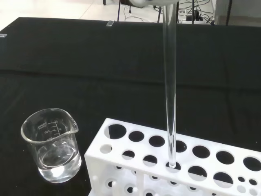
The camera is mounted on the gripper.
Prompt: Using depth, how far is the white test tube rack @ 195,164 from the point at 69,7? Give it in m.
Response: 2.883

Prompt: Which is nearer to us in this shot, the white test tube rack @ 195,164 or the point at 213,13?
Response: white test tube rack @ 195,164

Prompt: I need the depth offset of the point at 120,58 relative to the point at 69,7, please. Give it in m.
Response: -2.181

